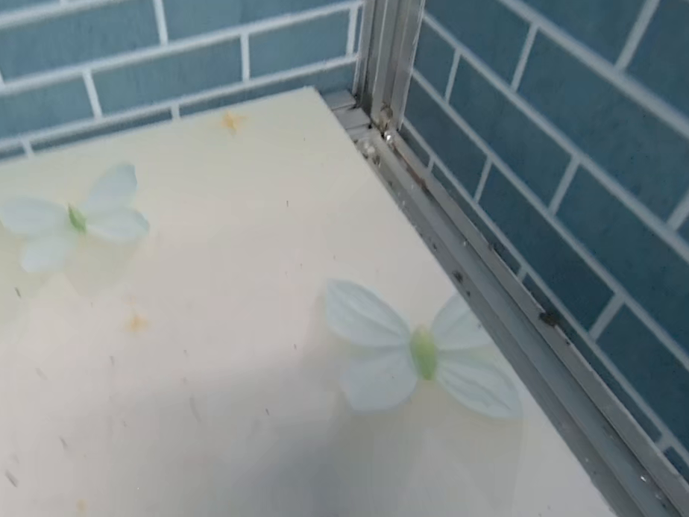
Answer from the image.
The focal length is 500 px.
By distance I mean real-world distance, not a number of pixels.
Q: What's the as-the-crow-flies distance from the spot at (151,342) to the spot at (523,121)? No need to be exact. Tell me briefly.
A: I'd say 271 millimeters.
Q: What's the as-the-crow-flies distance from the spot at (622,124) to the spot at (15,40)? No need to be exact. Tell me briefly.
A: I'd say 381 millimeters.
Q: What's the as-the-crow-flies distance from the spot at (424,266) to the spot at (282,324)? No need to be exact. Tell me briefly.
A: I'd say 94 millimeters.
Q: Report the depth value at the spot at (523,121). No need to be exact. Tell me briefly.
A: Somewhere near 377 millimeters.
